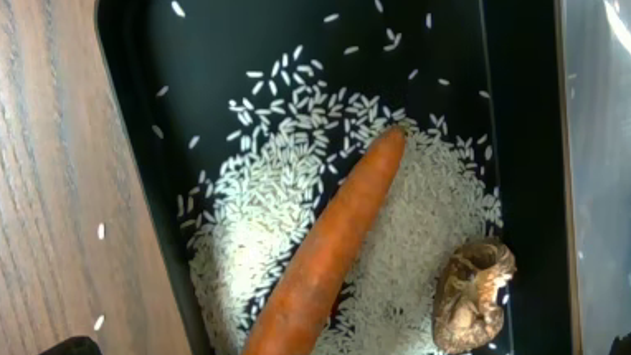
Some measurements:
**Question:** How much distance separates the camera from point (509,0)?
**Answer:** 24.7 centimetres.

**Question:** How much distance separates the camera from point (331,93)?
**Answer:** 24.4 centimetres.

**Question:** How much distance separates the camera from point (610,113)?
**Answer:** 30.2 centimetres.

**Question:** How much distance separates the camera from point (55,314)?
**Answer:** 23.1 centimetres.

